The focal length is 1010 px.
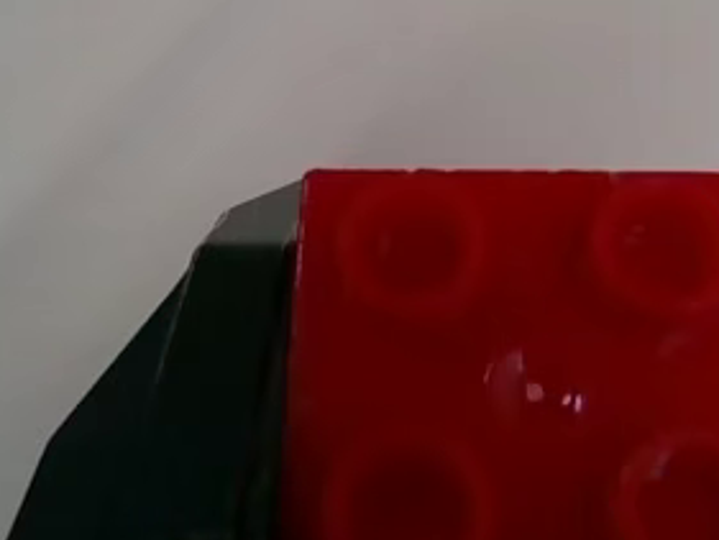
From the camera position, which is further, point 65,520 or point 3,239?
point 3,239

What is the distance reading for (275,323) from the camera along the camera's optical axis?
7.1cm

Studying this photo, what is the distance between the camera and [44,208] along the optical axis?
0.157m

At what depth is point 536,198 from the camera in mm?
70

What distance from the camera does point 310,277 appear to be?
6.9 centimetres

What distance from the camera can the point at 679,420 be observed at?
0.064m

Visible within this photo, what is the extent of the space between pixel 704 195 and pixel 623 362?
13mm

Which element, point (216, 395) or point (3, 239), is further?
point (3, 239)

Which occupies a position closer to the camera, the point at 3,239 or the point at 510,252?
the point at 510,252

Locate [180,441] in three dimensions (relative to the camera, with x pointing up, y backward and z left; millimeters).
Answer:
(-10, -63, 11)

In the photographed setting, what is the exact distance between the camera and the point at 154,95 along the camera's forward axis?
0.534ft

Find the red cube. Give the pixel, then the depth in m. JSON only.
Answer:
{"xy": [551, 420], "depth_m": 0.065}

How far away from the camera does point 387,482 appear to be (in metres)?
0.064

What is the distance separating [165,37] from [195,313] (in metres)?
0.107

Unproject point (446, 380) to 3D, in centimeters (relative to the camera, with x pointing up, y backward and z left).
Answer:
(-0.7, -6.6, -0.6)

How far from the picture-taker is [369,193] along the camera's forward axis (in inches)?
2.76

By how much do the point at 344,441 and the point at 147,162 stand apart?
0.101 metres
